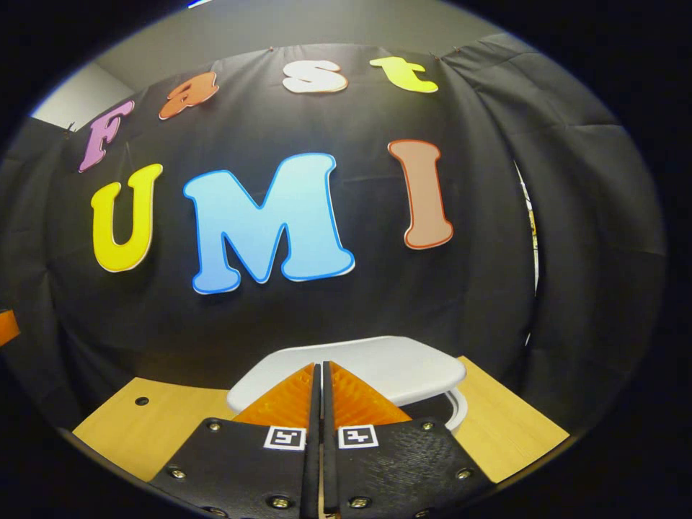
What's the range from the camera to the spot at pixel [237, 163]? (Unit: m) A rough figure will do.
Its depth is about 0.42 m.
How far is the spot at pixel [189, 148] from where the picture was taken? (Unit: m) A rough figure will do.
About 0.40 m.
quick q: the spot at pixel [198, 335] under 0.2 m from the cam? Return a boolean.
false
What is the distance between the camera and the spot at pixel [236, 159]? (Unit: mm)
Approximately 423 mm.
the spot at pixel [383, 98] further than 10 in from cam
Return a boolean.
true
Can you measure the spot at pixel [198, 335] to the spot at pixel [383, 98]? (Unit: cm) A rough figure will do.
roughly 85 cm
